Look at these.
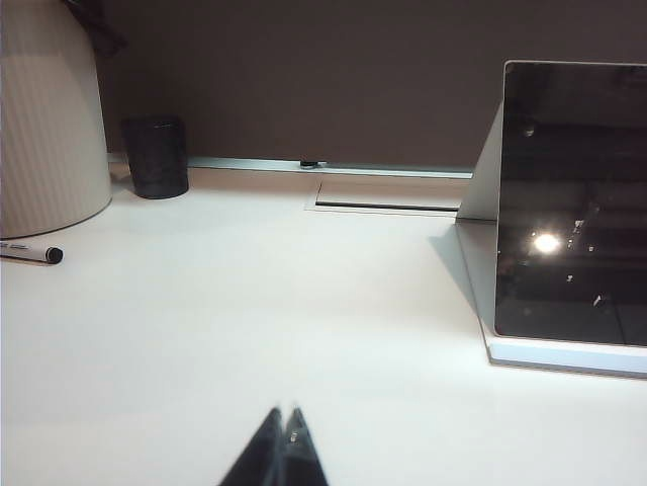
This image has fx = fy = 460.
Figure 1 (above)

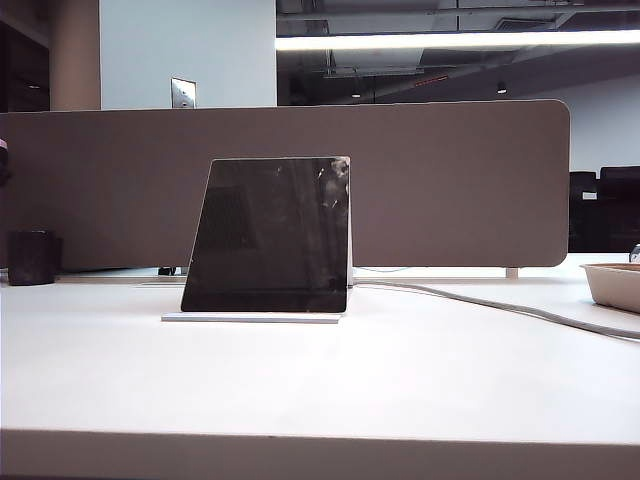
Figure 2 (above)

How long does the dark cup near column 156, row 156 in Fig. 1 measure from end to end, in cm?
Approximately 11.1 cm.
